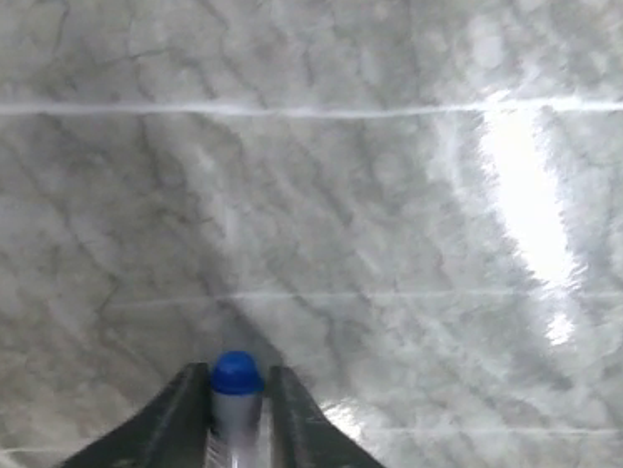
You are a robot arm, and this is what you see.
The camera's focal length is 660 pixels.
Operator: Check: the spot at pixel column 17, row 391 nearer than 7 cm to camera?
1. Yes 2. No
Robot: 2
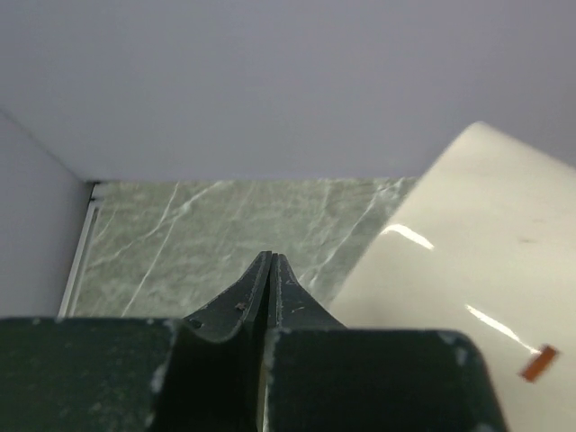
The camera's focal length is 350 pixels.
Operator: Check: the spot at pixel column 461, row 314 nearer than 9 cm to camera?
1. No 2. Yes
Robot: 1
